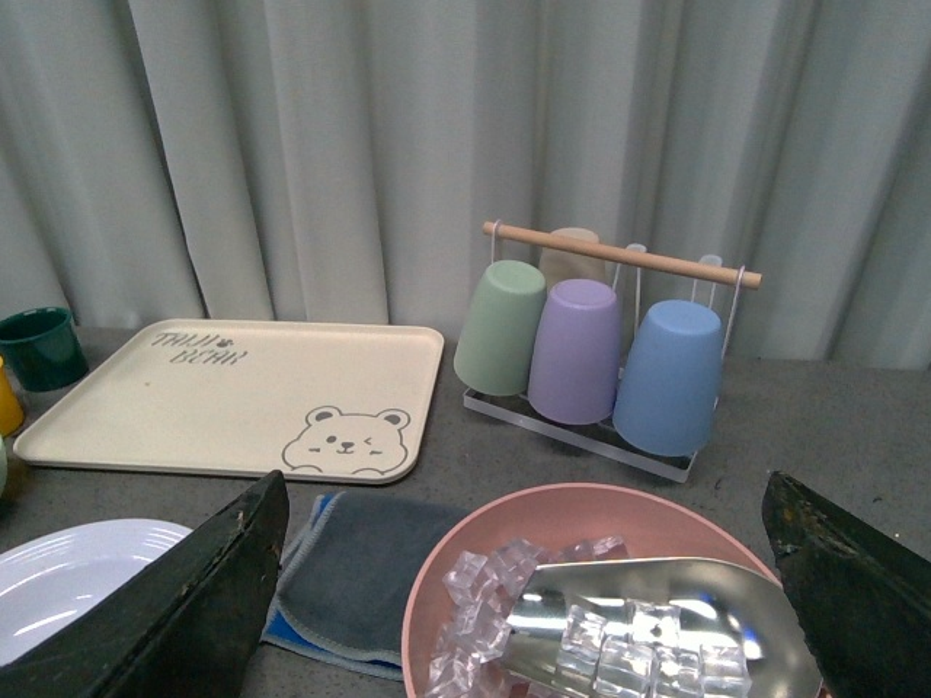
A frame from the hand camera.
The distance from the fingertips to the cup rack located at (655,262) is 43.9cm.
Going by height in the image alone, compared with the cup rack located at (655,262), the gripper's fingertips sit lower.
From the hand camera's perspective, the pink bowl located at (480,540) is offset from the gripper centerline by 19.6cm down.
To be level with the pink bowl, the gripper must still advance 16.6cm.
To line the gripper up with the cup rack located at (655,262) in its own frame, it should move 15.3cm right and 11.0cm down.
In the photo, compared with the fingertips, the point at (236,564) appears lower.
